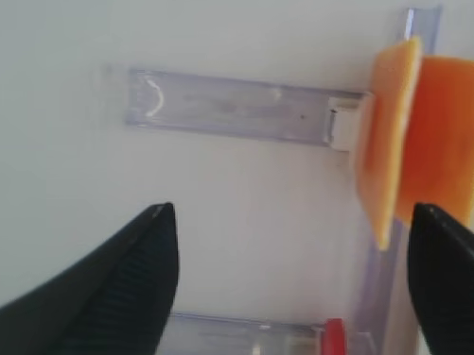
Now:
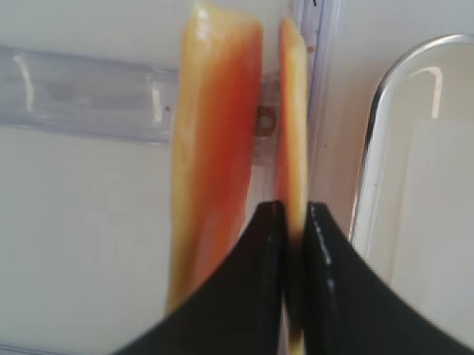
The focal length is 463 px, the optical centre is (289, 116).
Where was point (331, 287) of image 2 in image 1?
on the gripper
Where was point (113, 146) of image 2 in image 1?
[261, 145]
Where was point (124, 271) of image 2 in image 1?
[263, 242]
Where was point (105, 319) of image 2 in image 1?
[245, 282]
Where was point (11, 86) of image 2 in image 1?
[190, 101]
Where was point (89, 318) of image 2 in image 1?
[232, 282]
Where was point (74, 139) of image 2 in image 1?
[232, 140]
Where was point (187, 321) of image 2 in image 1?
on the gripper
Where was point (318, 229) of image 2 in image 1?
on the gripper
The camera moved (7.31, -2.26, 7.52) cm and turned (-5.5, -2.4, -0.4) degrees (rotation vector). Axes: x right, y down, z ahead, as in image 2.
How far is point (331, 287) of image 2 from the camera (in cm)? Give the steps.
In image 1: it moves with the camera, so can't triangulate
Estimated depth ≈ 7.8 cm
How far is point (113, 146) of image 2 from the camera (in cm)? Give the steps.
In image 1: (261, 145)
Lens distortion: small
With the camera's turn undone = (261, 145) rotated by (5.5, 2.4, 0.4) degrees = (280, 100)
Shift in x = 280 - 113 = 167 px
Pixels from centre = 280 - 289 = -9 px
Depth = (focal length · move right - pixels from centre · move ahead) / shift = (463 · 7.31 - (-9) · 7.52) / 167 = (3384.53 - (-67.68)) / 167 = 3452.21 / 167 = 20.7 cm
